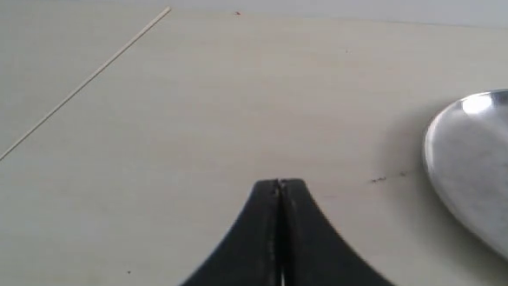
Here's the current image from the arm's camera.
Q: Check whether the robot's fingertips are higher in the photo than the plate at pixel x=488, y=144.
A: No.
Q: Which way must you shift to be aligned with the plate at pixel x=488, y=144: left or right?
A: Right.
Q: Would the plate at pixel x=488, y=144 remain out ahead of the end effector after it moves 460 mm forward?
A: No.
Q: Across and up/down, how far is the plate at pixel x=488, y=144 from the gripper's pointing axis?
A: Right by 202 mm / down by 113 mm.
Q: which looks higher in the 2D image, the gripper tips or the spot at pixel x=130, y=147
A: The spot at pixel x=130, y=147.
